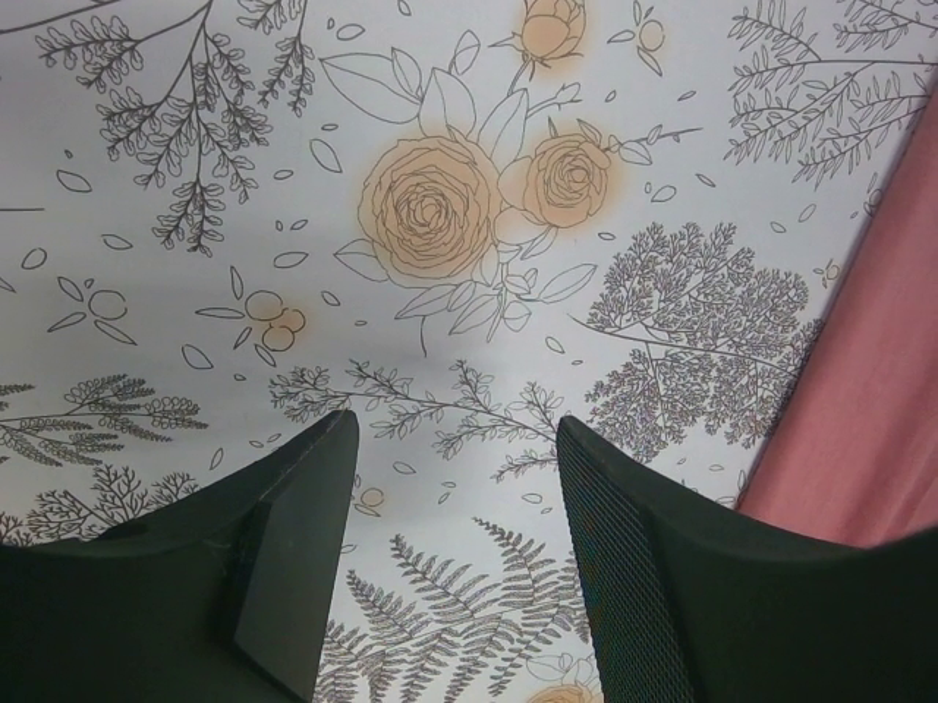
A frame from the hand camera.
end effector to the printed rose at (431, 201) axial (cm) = 5
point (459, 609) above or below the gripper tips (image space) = below
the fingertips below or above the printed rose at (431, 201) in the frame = below
